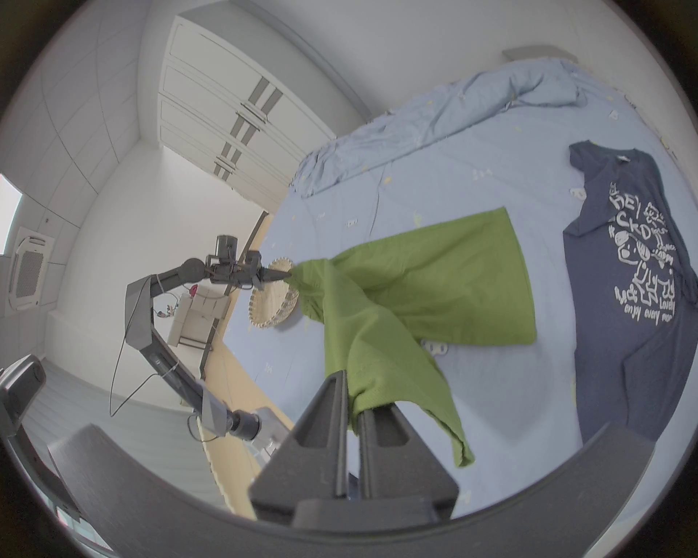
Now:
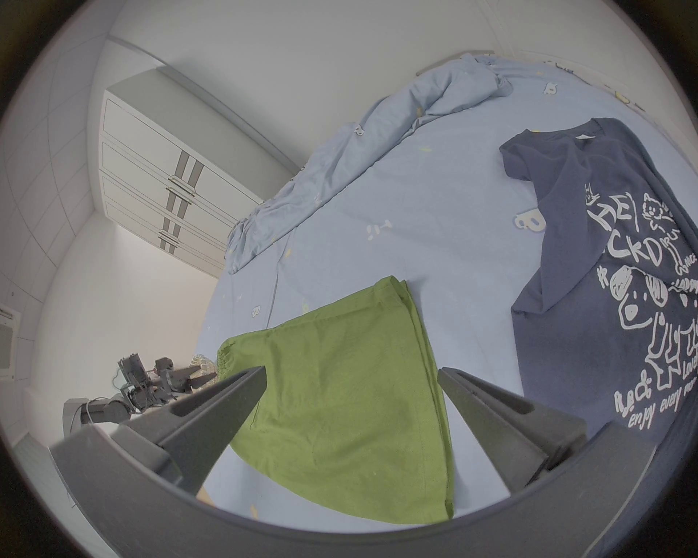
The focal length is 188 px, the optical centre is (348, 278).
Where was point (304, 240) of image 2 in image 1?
[406, 172]
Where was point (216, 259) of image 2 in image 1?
[271, 188]
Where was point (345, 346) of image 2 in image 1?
[461, 239]
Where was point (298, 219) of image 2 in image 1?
[395, 154]
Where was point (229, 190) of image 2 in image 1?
[304, 121]
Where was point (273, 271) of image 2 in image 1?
[371, 192]
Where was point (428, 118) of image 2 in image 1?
[518, 103]
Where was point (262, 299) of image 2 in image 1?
[360, 213]
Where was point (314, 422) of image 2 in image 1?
[436, 286]
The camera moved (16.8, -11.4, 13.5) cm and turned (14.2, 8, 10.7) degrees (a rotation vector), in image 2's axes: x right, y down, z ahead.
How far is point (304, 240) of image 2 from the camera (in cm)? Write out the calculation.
Same point in image 1: (406, 172)
Lens distortion: too large to triangulate
Depth by eye ~ 49.2 cm
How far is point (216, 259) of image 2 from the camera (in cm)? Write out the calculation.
Same point in image 1: (271, 188)
Lens distortion: too large to triangulate
Depth by eye ~ 175.8 cm
